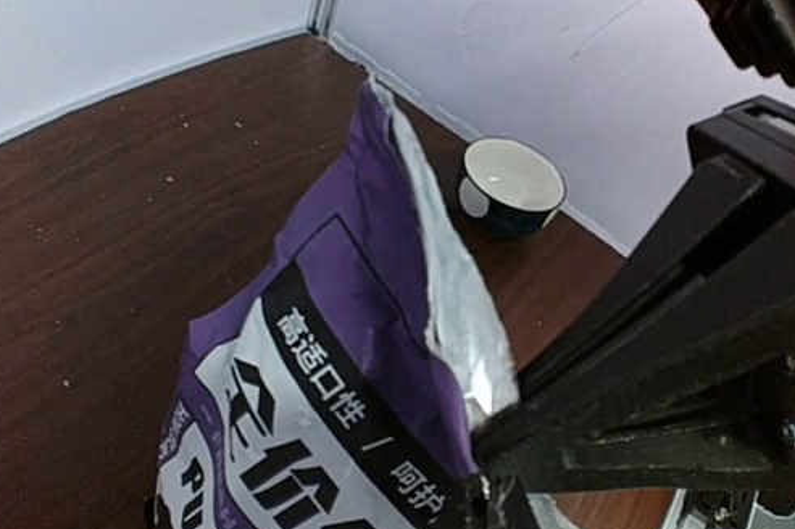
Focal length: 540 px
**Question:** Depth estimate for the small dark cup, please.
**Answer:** About 586 mm.

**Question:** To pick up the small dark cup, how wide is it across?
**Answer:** Looks like 108 mm.

